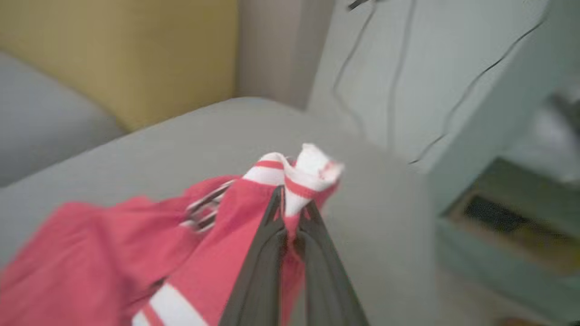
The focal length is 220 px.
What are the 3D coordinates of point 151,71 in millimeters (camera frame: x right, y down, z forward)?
(-288, -212, 455)

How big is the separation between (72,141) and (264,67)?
1.509ft

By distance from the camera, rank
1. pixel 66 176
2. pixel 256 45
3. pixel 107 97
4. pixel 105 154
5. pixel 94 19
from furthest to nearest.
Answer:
1. pixel 256 45
2. pixel 107 97
3. pixel 94 19
4. pixel 105 154
5. pixel 66 176

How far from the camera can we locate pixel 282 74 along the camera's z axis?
663 mm

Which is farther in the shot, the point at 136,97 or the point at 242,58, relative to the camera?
the point at 242,58

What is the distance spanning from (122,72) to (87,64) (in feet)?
0.194

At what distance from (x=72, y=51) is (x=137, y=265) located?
46.6 centimetres

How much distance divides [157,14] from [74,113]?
0.860ft

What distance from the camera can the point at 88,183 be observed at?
0.263 meters

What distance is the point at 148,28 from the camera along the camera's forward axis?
405 mm

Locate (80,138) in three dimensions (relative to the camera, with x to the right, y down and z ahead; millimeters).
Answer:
(-419, -68, 430)

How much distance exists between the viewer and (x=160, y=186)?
28.6cm

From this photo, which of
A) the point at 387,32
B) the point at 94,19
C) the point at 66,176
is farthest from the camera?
the point at 387,32

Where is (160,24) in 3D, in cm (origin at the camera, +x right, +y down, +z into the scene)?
(-25.2, -29.1, 42.1)

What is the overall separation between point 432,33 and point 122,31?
776mm

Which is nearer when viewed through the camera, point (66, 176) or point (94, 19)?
point (66, 176)

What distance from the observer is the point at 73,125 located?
1.391ft

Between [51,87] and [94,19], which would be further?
[51,87]

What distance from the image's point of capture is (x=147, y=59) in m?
0.434

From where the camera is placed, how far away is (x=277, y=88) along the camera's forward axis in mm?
683

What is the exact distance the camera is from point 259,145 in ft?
1.424

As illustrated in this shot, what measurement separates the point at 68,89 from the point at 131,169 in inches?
12.73

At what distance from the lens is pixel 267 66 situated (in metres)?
0.599
